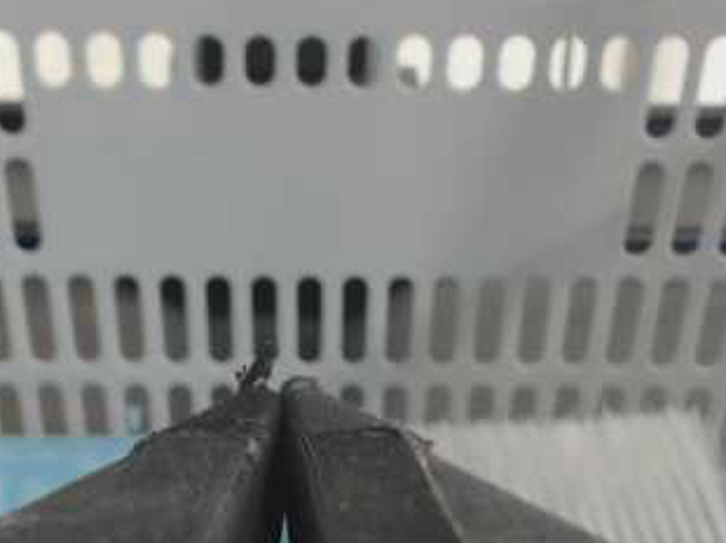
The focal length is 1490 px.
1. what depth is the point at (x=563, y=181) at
About 46 cm
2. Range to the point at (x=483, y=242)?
About 47 cm
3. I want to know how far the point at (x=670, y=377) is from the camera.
About 52 cm
